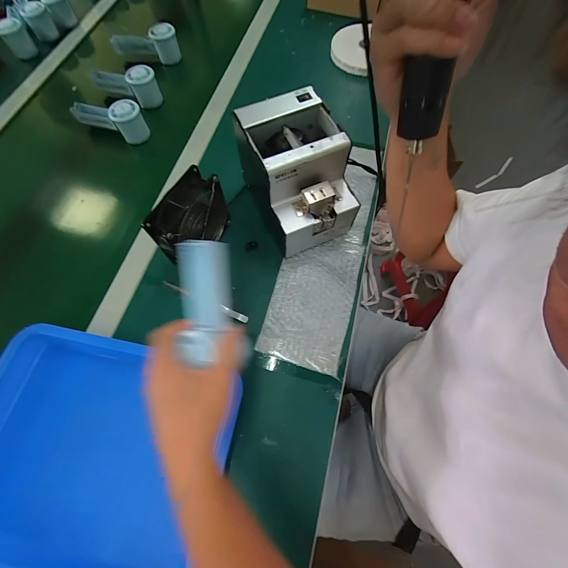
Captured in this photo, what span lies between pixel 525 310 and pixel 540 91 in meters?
0.388

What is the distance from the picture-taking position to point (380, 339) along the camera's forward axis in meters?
0.573

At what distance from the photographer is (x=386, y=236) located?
1.288 meters

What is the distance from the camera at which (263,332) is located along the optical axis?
1.389 ft

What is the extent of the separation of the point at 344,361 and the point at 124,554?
34.8 centimetres

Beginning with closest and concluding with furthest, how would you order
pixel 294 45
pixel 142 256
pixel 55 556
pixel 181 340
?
pixel 181 340 < pixel 55 556 < pixel 142 256 < pixel 294 45

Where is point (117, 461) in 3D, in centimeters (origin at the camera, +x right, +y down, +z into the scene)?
(-22.8, 24.4, 38.6)

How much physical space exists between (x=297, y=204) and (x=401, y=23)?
23.6 cm

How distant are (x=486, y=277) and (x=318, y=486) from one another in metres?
0.309

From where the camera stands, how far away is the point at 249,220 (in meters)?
0.502

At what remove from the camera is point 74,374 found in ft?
1.311

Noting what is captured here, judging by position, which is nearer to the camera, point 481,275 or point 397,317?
point 481,275

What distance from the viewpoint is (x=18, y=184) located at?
1011mm

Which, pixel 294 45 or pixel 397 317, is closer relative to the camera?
pixel 294 45

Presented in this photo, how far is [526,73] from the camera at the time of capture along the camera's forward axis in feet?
1.227

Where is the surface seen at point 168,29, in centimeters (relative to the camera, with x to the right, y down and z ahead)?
(-26.2, -57.7, 63.8)

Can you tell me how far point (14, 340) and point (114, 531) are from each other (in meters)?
0.281

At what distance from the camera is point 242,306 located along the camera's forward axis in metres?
0.449

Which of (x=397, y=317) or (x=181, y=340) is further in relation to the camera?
(x=397, y=317)

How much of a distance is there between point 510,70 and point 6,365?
2.516ft

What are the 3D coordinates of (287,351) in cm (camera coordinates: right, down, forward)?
(0.5, 9.9, 41.3)

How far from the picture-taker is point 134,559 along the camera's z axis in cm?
32.4

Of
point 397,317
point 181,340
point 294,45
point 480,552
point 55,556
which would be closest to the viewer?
point 480,552
